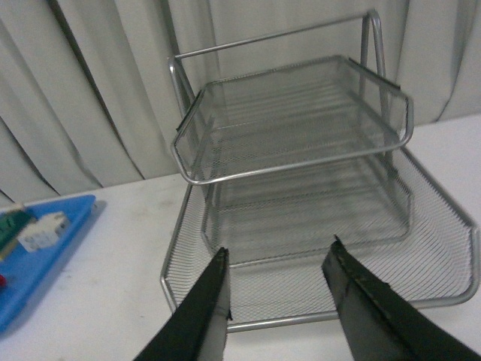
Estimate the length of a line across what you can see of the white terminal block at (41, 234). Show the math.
Physical size ≈ 9.0 cm
Endpoints: (23, 245), (67, 219)
Apparent size = sqrt((67 - 23)^2 + (245 - 219)^2) = 51 px
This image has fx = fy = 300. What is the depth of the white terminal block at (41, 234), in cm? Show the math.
Depth = focal length * physical size / apparent size = 300 * 9.0 / 51 = 52.9 cm
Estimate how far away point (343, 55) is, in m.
0.531
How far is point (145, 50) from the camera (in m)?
0.514
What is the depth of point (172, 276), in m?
0.270
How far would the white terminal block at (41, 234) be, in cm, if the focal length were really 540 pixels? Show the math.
Depth = focal length * physical size / apparent size = 540 * 9.0 / 51 = 95.3 cm
